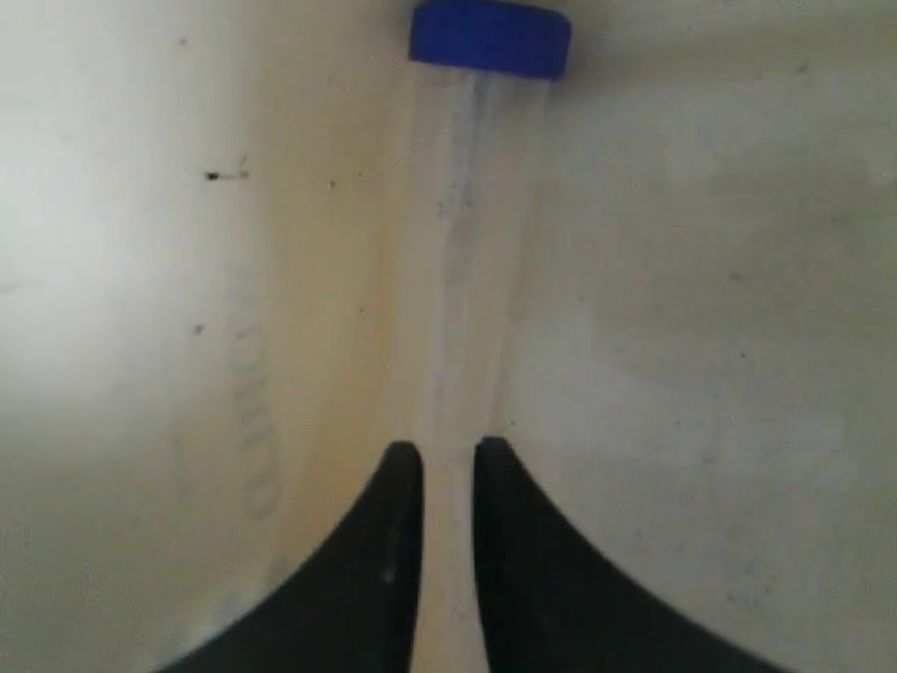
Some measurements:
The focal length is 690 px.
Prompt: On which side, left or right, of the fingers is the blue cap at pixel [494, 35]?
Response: right

